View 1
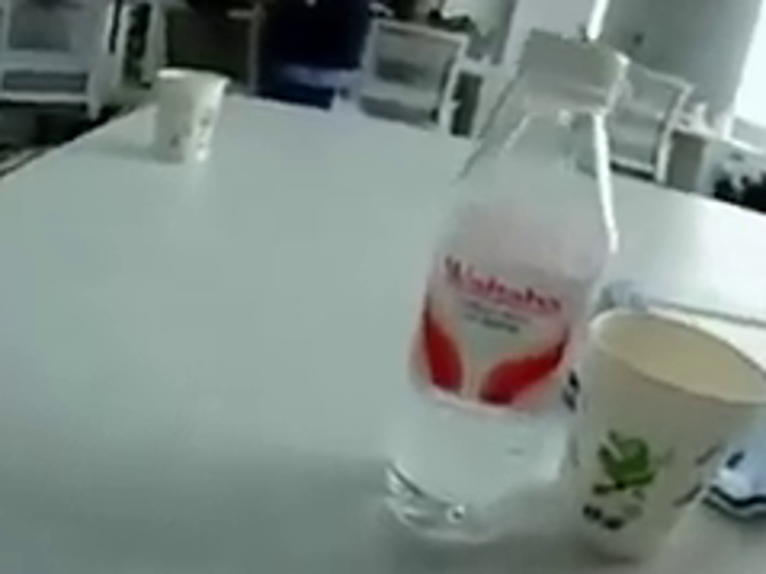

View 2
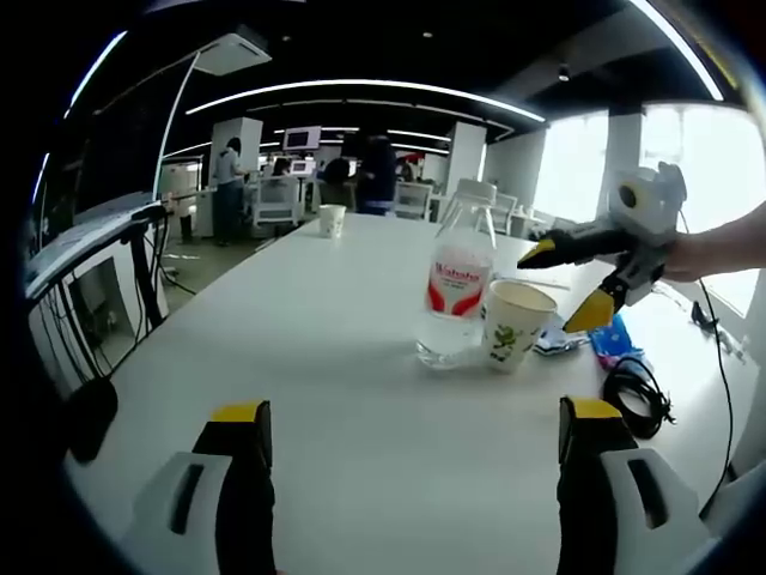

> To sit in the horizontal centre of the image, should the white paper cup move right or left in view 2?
left
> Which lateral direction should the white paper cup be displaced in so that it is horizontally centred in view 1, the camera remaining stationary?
left
